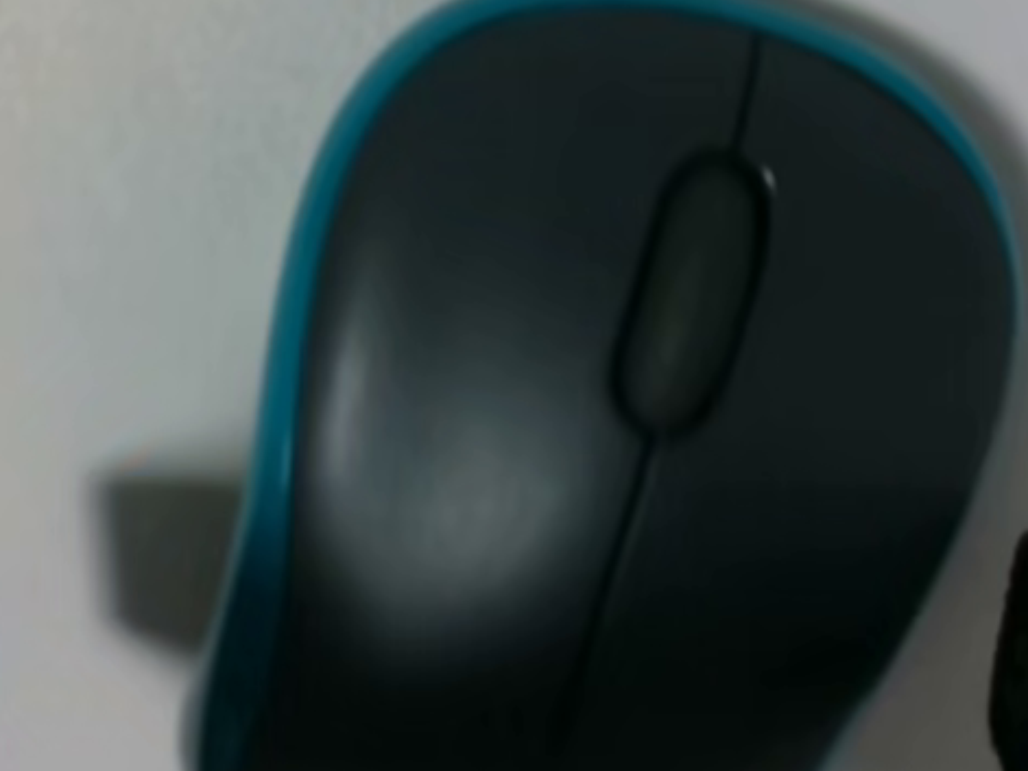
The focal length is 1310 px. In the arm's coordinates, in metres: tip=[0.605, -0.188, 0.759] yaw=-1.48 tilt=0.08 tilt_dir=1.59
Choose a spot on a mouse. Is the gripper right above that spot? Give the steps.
Mouse: at (614, 411)
Where the gripper would land: (485, 647)
Offset right in the picture: about 0.010 m
Offset up in the picture: about 0.031 m
Picture right, in the arm's axes = (cos(yaw), sin(yaw)) = (cos(-1.48), sin(-1.48)) = (0.091, -0.996)
Picture up, in the arm's axes = (-sin(yaw), cos(yaw)) = (0.996, 0.091)
Move = offset right * picture right + offset up * picture up = 0.010 * (0.091, -0.996) + 0.031 * (0.996, 0.091) = (0.032, -0.007) m
Target = tip + move = (0.605, -0.188) + (0.032, -0.007) = (0.637, -0.195) m
Distance to move = sqrt(0.032^2 + (-0.007)^2) = 0.033 m
Lined up (within 0.02 m)? 0.033 >= 0.02, so no
